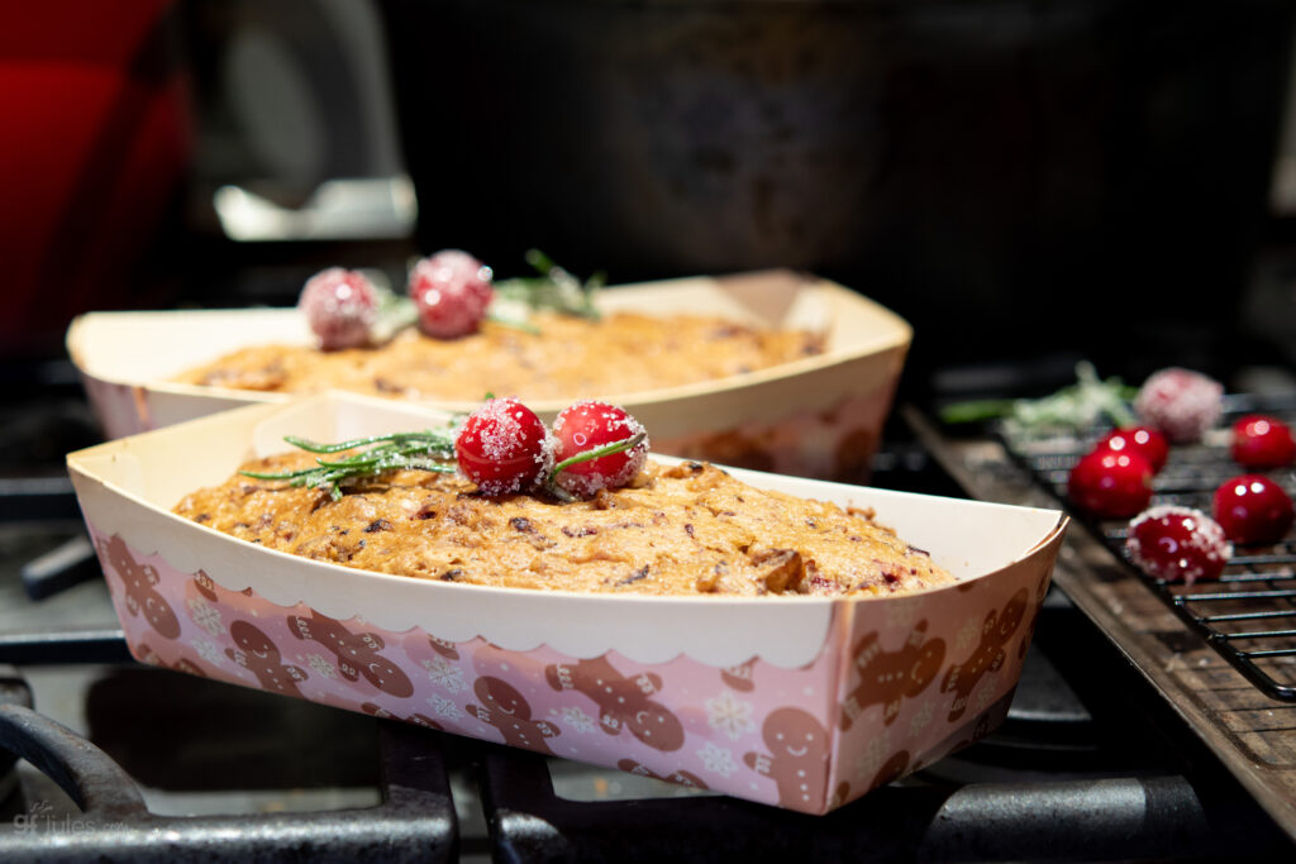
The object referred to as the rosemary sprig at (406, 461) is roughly 7.9 centimeters long.
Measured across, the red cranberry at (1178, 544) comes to 1.5 centimeters.
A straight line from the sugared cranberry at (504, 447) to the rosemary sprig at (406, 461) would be 2.8 centimeters long.
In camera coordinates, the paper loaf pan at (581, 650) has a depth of 29.0 centimeters.
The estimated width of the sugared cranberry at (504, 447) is 1.8 centimeters.
